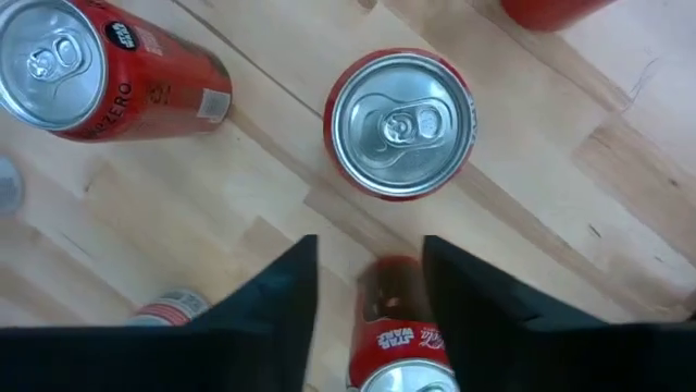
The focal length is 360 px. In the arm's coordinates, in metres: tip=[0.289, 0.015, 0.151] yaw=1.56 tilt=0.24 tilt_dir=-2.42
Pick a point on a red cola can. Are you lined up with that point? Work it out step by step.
Red cola can: at (107, 81)
Spot straight below the gripper: (394, 180)
Error right in the image: about -0.115 m
Error up in the image: about 0.057 m
Image right, in the arm's axes = (cos(yaw), sin(yaw)) = (cos(1.56), sin(1.56)) = (0.011, 1.000)
Image up, in the arm's axes = (-sin(yaw), cos(yaw)) = (-1.000, 0.011)
Move = error right * image right + error up * image up = -0.115 * (0.011, 1.000) + 0.057 * (-1.000, 0.011) = (-0.058, -0.114) m
Target = tip + move = (0.289, 0.015) + (-0.058, -0.114) = (0.231, -0.099) m
Length of the move = sqrt((-0.058)^2 + (-0.114)^2) = 0.128 m
Lined up (within 0.02 m)? 0.128 >= 0.02, so no
